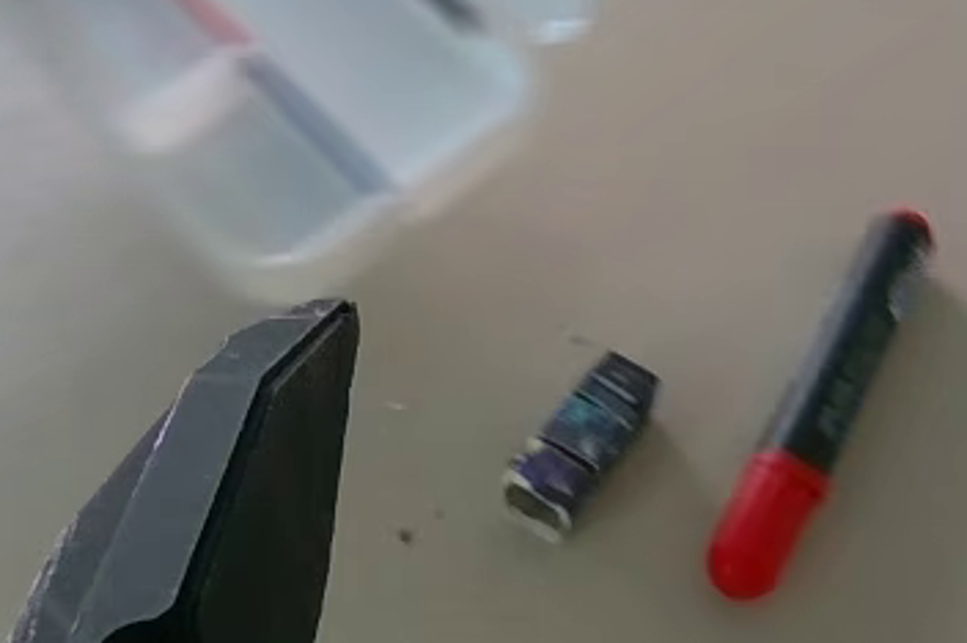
**Question:** open gripper how much for the marker located at 784,482? I need it in centimetres.
**Answer:** 1.6 centimeters

**Question:** Estimate depth: the marker located at 784,482. I need it in centimetres.
**Answer:** 23.4 centimeters

